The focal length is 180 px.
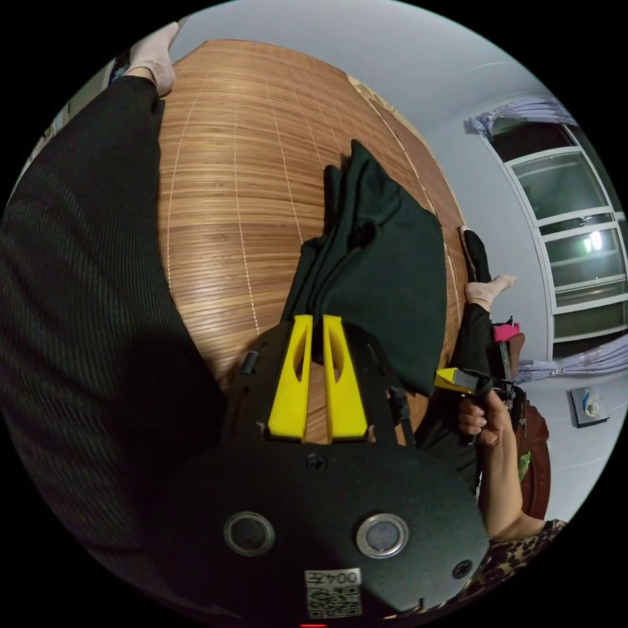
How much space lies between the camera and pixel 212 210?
0.562 ft

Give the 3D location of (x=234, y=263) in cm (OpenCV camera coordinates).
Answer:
(-8.9, -6.1, 18.3)

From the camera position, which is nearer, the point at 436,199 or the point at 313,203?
the point at 313,203

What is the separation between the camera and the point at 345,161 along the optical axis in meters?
0.31

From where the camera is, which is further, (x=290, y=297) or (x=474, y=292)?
(x=474, y=292)

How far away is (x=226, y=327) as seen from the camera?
17.4 centimetres

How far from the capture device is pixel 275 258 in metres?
0.21

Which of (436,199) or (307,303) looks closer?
(307,303)

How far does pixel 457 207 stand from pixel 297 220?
1521 mm

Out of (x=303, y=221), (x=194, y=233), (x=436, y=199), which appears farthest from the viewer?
(x=436, y=199)

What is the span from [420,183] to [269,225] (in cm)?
72.7

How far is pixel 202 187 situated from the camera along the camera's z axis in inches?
6.41

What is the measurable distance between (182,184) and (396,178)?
551 millimetres

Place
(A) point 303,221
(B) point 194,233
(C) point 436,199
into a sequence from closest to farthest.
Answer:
(B) point 194,233
(A) point 303,221
(C) point 436,199

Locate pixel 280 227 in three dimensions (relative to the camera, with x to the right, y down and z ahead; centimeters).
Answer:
(-4.7, -11.9, 21.7)

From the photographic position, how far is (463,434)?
313mm

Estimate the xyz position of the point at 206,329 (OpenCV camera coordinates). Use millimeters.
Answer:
(-109, 9, 163)

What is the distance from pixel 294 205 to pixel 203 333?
207 mm

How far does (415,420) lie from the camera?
0.36 meters

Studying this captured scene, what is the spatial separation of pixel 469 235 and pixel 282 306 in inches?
43.75

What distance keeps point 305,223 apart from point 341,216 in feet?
0.18

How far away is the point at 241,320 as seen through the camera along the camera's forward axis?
18.3 centimetres

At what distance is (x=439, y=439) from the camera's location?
0.33m
